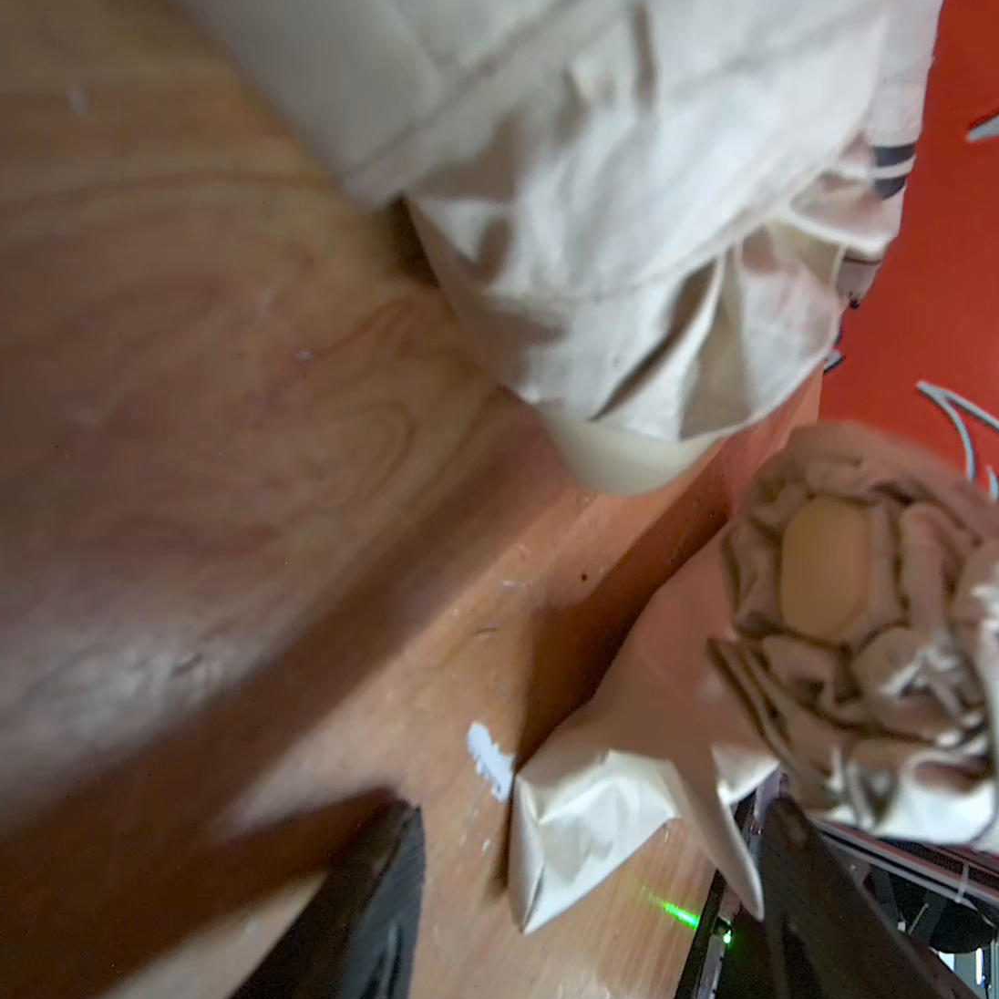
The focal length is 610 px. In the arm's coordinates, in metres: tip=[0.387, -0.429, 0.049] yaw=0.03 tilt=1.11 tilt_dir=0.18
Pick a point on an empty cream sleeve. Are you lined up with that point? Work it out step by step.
Empty cream sleeve: at (602, 798)
Where the gripper would land if lowered straight down: (454, 769)
Gap right in the image ≈ 0.034 m
Gap up in the image ≈ -0.030 m
Image right, in the arm's axes = (cos(yaw), sin(yaw)) = (cos(0.03), sin(0.03)) = (1.000, 0.030)
Image up, in the arm's axes = (-sin(yaw), cos(yaw)) = (-0.030, 1.000)
Move = gap right × image right + gap up × image up = 0.034 × (1.000, 0.030) + (-0.030) × (-0.030, 1.000) = (0.035, -0.029) m
Goal = tip + move = (0.387, -0.429) + (0.035, -0.029) = (0.422, -0.458) m
Distance to move = √(0.035² + (-0.029)²) = 0.045 m
Lined up (within 0.02 m)? 0.045 ≥ 0.02, so no
